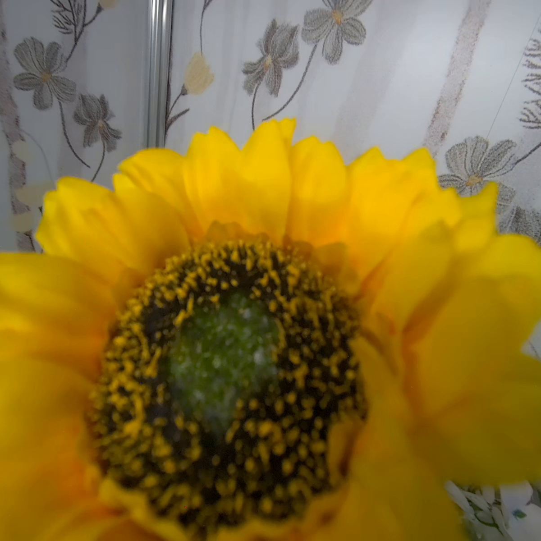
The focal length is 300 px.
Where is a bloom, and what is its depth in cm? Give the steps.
Location: (42, 61)
Endpoints: (13, 83), (65, 63)
Span in the image = √((65 - 13)² + (83 - 63)²) = 56 px
Real span ≈ 8.7 cm
Distance from the camera = focal length · real span / span in the image = 300 · 8.7 / 56 = 46.6 cm
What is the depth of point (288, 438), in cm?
7.0
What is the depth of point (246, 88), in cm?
55.7
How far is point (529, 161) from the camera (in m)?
0.37
